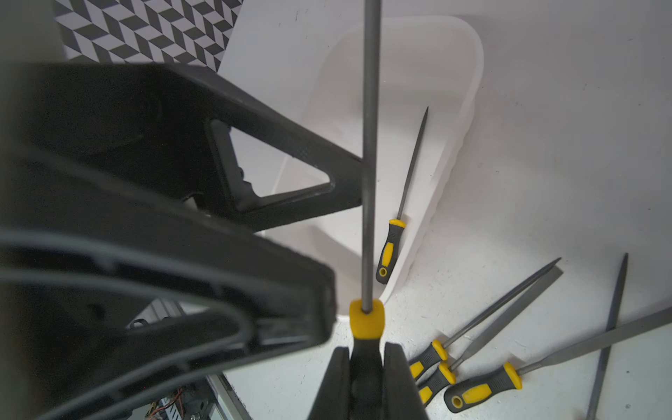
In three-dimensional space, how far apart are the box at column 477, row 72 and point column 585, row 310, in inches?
7.0

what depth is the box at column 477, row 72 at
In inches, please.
6.7

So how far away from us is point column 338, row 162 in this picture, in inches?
3.2

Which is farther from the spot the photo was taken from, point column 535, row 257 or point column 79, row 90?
point column 535, row 257

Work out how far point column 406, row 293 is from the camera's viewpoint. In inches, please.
9.0

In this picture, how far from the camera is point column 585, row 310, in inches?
6.6

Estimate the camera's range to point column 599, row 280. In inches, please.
6.5

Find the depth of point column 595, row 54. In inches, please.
7.4

